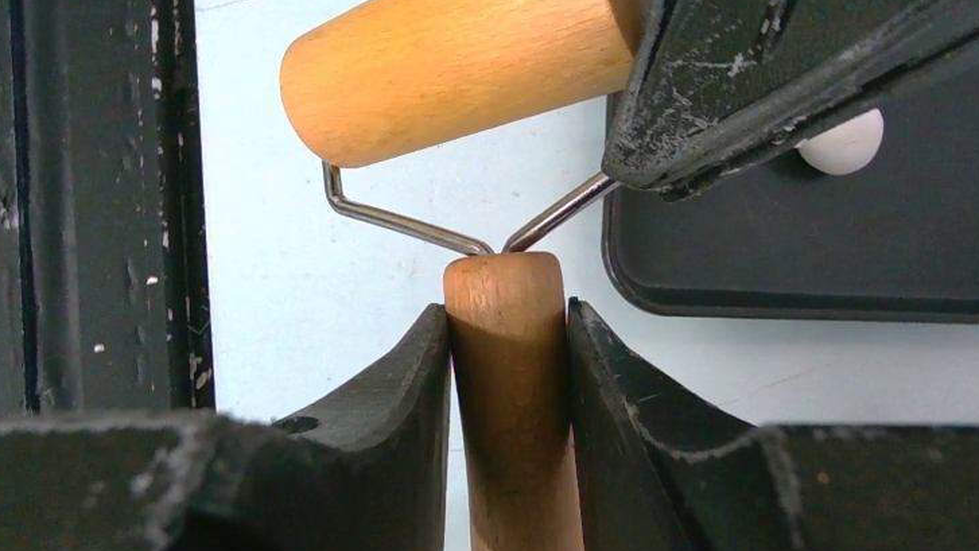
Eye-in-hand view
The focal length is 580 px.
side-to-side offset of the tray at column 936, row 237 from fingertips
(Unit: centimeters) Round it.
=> Right: 28 cm
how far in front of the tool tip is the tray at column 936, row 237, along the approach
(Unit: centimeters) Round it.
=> Around 16 cm
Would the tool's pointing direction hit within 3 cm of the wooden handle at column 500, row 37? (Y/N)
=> N
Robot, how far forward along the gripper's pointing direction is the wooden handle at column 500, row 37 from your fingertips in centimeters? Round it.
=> Around 3 cm
